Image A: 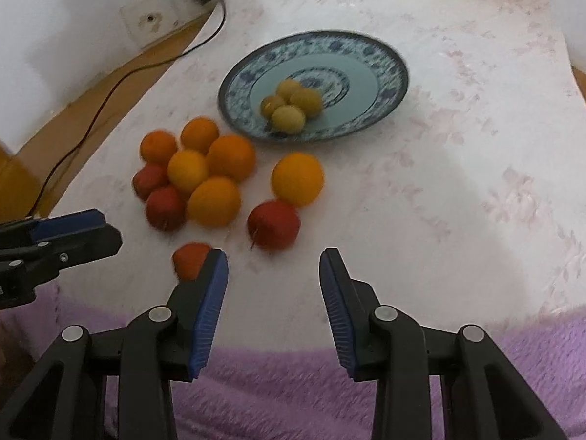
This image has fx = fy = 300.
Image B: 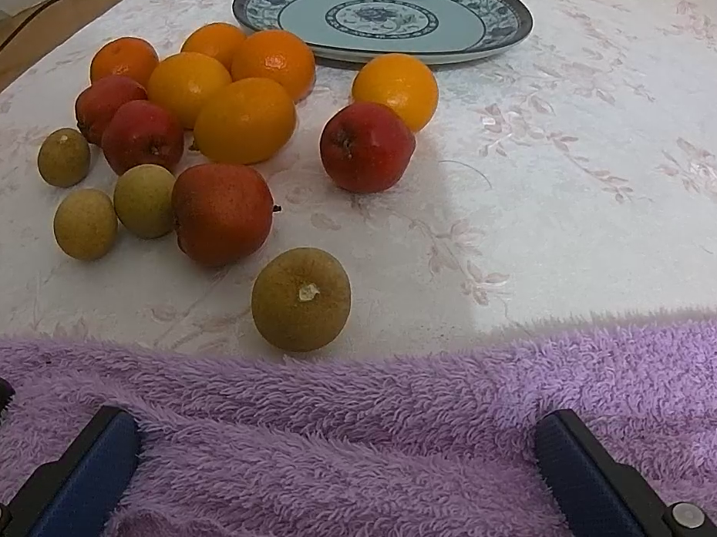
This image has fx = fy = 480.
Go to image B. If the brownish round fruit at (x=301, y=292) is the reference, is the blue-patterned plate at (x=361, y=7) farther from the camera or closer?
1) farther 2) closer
1)
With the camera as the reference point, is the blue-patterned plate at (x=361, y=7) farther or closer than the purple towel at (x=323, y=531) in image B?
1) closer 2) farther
2)
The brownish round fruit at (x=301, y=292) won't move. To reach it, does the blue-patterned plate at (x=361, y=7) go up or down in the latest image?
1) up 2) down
2)
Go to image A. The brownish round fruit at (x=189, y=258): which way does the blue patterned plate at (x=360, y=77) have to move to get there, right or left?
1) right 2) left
2)
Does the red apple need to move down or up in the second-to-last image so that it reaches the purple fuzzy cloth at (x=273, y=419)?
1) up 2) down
2)
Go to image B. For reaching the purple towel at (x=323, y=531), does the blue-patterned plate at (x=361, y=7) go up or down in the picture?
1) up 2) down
2)
